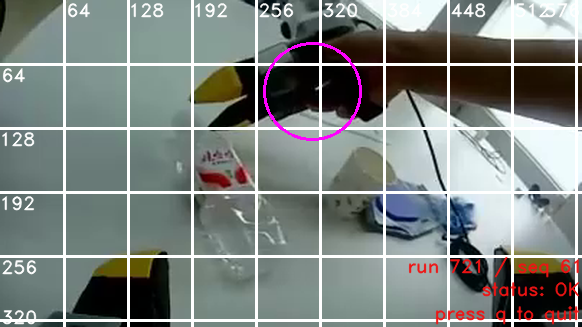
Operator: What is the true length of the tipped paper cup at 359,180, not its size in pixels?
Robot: About 9.5 centimeters, I think.
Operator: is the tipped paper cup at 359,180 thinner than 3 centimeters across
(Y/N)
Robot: N
